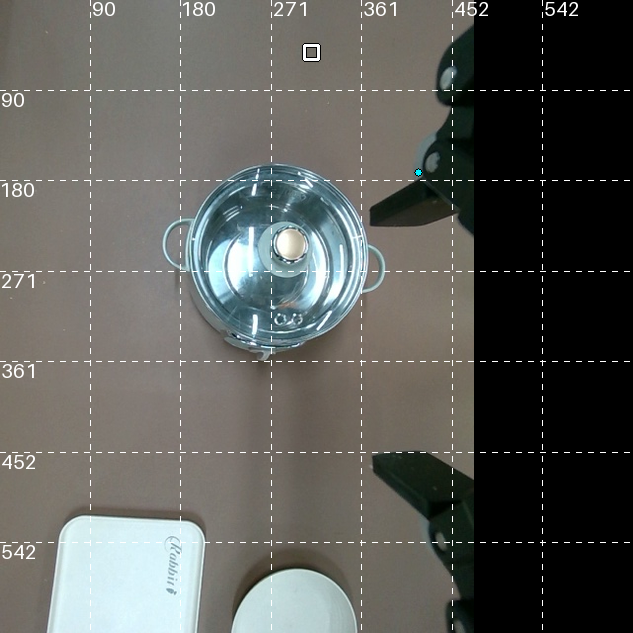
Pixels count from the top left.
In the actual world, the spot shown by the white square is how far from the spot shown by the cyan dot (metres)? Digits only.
0.283
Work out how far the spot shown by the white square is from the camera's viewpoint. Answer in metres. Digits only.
0.667
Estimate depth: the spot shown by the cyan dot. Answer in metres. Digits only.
0.674
